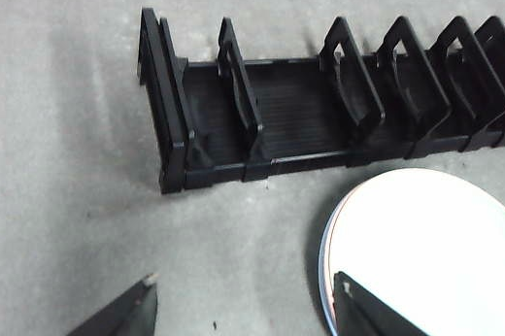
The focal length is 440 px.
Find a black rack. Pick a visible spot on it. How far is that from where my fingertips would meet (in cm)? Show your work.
Where the fingertips would meet: pixel (249, 287), depth ≈ 12.3 cm
Black rack: pixel (235, 119), depth ≈ 39.3 cm
Forward = object depth - fingertip depth = 39.3 - 12.3 = 27.0 cm
Right of the fingertips ≈ -1.1 cm
Down from the fingertips ≈ -8.4 cm
Total distance = sqrt(forward^2 + right^2 + down^2) = sqrt(27.0^2 + (-1.1)^2 + (-8.4)^2) = 28.3 cm
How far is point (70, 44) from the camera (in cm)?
39.2
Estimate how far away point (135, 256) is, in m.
0.329
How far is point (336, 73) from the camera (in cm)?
42.6
